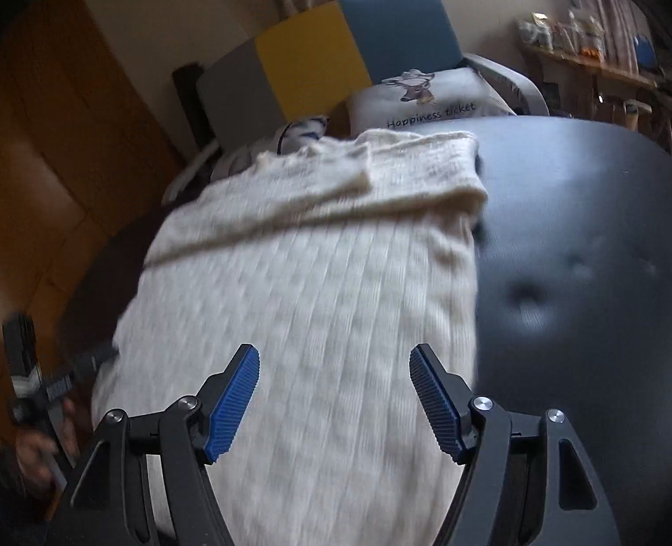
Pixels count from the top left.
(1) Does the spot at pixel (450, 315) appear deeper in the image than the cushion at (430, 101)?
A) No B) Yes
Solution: A) No
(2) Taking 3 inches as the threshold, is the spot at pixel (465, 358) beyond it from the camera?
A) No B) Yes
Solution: B) Yes
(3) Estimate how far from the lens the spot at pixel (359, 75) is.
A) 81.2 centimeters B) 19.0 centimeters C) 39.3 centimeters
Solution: A) 81.2 centimeters
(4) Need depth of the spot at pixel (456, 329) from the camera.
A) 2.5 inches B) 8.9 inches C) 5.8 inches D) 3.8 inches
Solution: C) 5.8 inches
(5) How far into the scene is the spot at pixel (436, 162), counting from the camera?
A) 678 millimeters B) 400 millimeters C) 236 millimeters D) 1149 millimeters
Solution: C) 236 millimeters
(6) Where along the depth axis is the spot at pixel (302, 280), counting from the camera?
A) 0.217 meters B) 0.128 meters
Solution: A) 0.217 meters
